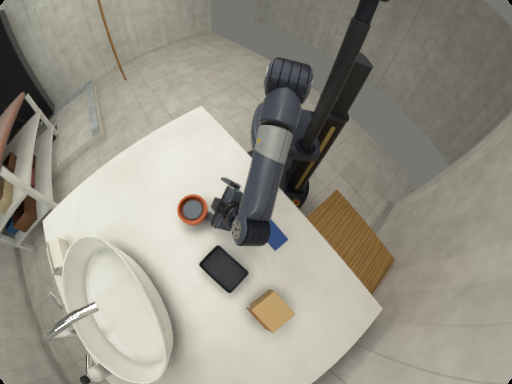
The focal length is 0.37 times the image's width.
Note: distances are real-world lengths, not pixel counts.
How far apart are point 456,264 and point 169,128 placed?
1309 mm

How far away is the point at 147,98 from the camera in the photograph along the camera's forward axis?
6.586 feet

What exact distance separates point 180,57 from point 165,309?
349.6cm

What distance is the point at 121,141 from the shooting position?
1699 mm

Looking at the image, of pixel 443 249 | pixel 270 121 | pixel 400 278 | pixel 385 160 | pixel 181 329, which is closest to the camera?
pixel 270 121

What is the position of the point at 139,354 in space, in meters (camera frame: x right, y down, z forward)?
(-0.375, 0.524, 0.371)

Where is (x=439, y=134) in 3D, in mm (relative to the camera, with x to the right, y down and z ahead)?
(3165, -992, 2093)

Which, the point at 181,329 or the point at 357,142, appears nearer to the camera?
the point at 181,329

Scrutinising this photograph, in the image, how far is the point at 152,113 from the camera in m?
1.892

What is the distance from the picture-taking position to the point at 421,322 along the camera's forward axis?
1.146ft

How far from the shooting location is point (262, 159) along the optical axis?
37.0 centimetres

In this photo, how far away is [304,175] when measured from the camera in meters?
1.117

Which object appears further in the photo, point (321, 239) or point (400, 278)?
point (400, 278)

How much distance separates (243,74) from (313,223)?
233.7 centimetres

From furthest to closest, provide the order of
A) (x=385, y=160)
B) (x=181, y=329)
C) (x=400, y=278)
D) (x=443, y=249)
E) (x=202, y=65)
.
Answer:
(x=202, y=65) > (x=385, y=160) > (x=400, y=278) > (x=443, y=249) > (x=181, y=329)

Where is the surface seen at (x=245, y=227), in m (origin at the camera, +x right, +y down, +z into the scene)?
(-0.021, 0.070, 0.373)

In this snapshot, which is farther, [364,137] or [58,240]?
[364,137]

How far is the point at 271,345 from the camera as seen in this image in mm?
453

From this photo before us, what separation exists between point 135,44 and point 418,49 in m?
4.838

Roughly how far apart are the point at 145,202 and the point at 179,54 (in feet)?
10.756

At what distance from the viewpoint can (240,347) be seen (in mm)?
444

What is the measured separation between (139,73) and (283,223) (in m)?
3.299

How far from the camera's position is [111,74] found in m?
2.312
